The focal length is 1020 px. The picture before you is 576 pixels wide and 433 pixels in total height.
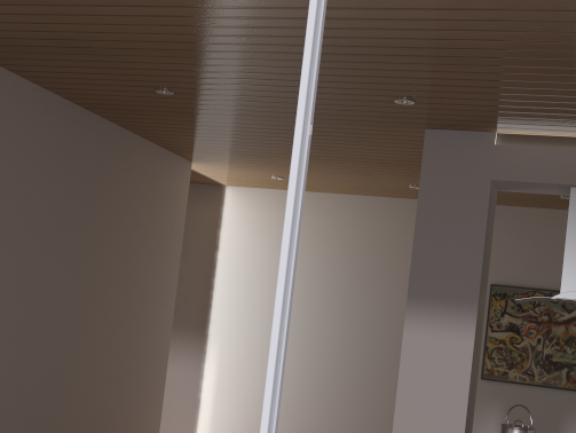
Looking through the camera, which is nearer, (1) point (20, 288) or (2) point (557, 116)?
(2) point (557, 116)

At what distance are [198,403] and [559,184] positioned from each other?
4.58 m

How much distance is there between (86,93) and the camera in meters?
5.97

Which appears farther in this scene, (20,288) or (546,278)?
(546,278)

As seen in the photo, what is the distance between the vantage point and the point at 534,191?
603 cm

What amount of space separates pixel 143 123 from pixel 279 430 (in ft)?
11.3

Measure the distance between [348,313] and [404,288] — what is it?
54cm

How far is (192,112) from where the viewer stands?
20.3 feet

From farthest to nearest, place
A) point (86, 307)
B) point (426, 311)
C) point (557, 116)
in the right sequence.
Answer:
point (86, 307)
point (426, 311)
point (557, 116)

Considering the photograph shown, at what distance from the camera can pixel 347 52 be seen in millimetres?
4495

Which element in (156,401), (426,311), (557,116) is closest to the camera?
(557,116)

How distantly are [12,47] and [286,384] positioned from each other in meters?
4.74

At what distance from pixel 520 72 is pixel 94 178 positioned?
313 cm

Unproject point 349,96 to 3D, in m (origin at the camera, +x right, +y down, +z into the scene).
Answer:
(0.32, -0.62, 5.33)

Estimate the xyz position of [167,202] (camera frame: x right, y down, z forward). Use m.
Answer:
(-0.92, -0.11, 7.78)

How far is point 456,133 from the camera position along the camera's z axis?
586 cm

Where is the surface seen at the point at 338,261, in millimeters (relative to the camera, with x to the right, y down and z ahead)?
(443, 402, 8988)

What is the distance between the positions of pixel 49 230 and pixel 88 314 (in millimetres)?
798

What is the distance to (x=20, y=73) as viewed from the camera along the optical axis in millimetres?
5644

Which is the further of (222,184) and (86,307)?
(222,184)

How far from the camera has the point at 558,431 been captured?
8.27m

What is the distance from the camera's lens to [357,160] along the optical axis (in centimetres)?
725

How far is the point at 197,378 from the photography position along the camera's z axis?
920cm
